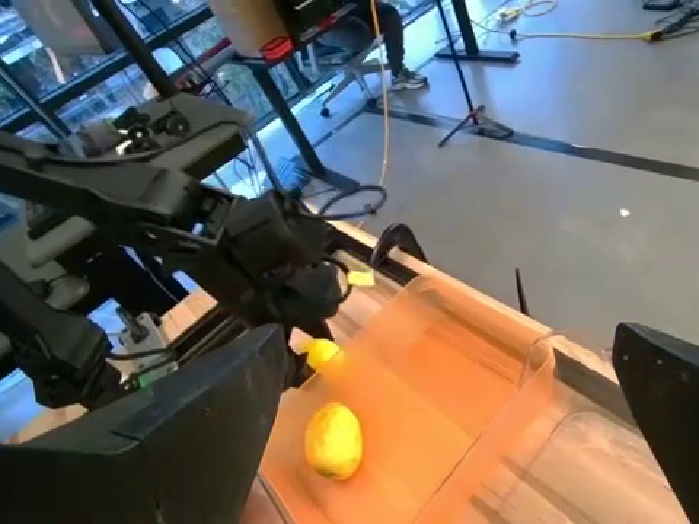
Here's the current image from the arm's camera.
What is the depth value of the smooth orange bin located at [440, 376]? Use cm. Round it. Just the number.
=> 51
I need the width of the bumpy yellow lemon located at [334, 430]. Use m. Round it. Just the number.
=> 0.05
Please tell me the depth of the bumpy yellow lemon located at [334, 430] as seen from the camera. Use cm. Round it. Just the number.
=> 45
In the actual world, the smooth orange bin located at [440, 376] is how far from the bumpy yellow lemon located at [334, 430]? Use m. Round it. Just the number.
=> 0.12
